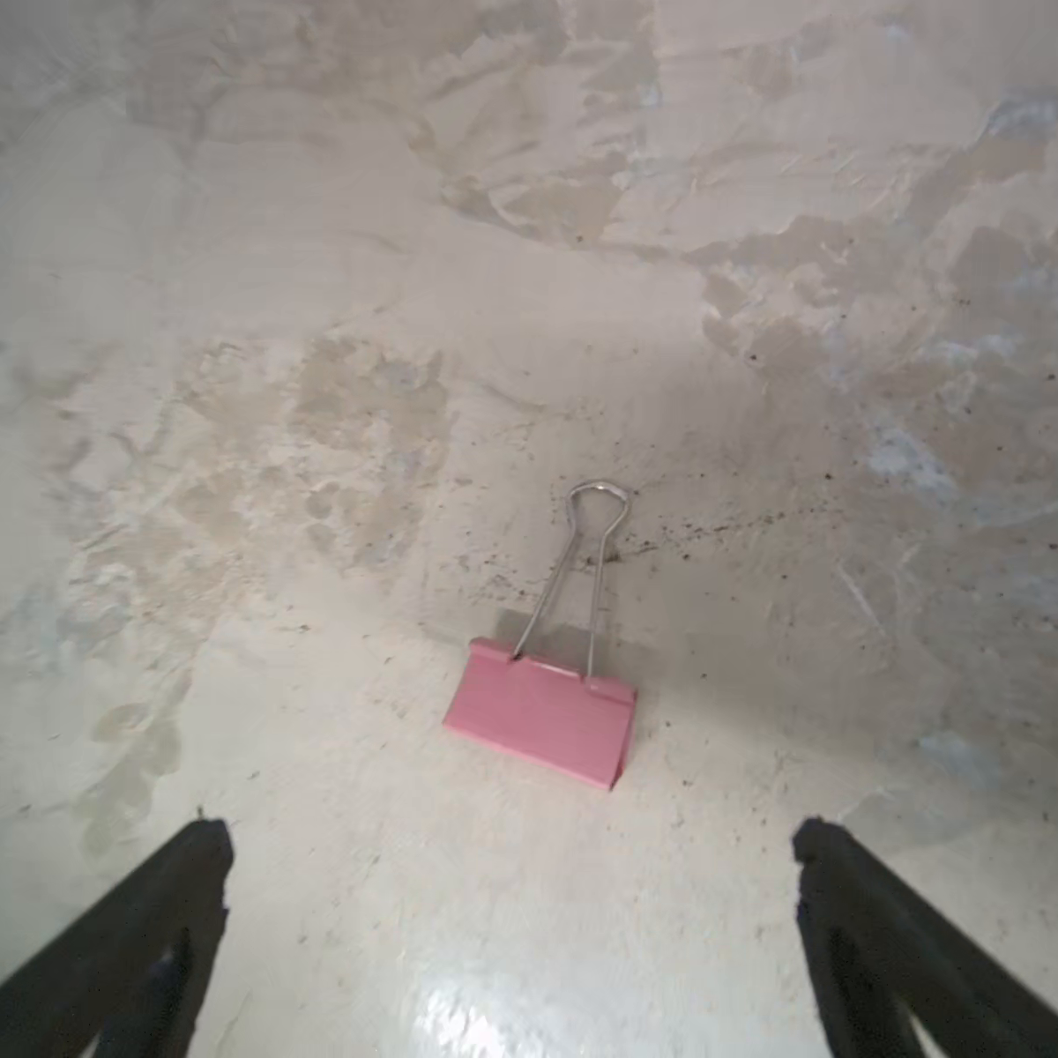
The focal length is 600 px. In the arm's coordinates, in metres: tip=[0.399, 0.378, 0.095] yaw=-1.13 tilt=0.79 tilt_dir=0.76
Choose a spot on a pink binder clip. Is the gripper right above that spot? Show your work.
Pink binder clip: at (544, 723)
Where the gripper would land: (602, 791)
Offset right in the image: about -0.016 m
Offset up in the image: about 0.018 m
Image right, in the arm's axes = (cos(yaw), sin(yaw)) = (cos(-1.13), sin(-1.13)) = (0.427, -0.904)
Image up, in the arm's axes = (-sin(yaw), cos(yaw)) = (0.904, 0.427)
Move = offset right * image right + offset up * image up = -0.016 * (0.427, -0.904) + 0.018 * (0.904, 0.427) = (0.009, 0.022) m
Goal = tip + move = (0.399, 0.378) + (0.009, 0.022) = (0.408, 0.400) m
Length of the move = sqrt(0.009^2 + 0.022^2) = 0.024 m
Lined up (within 0.02 m)? 0.024 >= 0.02, so no
